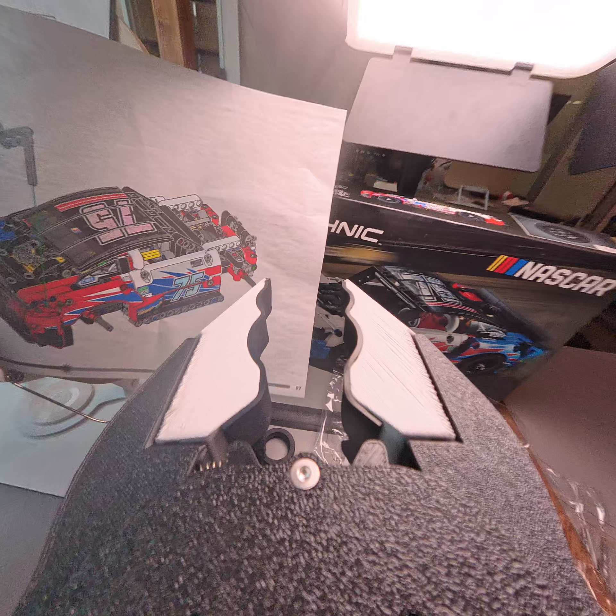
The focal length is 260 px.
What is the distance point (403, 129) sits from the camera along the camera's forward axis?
0.764ft

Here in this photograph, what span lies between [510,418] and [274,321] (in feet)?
1.163

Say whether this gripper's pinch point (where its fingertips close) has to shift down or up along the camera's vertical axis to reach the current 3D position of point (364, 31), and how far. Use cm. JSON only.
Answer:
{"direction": "up", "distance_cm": 21.4}

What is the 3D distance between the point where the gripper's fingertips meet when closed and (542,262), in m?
0.216

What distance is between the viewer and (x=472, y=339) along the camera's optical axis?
0.289 meters

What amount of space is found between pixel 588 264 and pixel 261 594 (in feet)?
1.009

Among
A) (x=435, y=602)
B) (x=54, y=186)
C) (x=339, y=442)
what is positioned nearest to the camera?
(x=435, y=602)

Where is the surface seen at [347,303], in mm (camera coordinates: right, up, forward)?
(19, 2, 123)

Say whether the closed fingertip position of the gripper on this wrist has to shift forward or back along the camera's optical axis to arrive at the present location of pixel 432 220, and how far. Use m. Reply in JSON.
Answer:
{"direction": "forward", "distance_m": 0.081}

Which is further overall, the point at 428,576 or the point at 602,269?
the point at 602,269

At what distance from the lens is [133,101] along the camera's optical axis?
0.463 feet

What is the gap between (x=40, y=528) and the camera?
23.2 cm

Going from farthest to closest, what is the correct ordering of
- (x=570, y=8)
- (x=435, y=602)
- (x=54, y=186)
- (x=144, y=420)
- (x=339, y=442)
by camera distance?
(x=339, y=442), (x=570, y=8), (x=54, y=186), (x=144, y=420), (x=435, y=602)

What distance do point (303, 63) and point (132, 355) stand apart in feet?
0.797

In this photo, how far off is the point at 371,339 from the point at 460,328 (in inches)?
9.50

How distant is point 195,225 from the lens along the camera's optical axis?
16.1cm

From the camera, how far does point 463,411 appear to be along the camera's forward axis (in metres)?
0.068

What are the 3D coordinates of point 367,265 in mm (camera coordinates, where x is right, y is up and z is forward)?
(63, 45, 276)

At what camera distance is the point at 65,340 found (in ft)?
0.532

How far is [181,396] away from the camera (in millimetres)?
72

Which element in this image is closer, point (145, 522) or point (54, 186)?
point (145, 522)

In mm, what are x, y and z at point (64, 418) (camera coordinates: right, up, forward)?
(-280, -127, 298)

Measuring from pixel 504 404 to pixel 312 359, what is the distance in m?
0.273

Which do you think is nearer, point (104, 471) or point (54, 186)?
point (104, 471)

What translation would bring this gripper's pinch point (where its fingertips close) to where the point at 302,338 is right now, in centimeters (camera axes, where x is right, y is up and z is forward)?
(-0.4, -3.6, 3.3)

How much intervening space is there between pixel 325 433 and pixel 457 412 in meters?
0.297

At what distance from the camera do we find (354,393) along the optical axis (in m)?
0.073
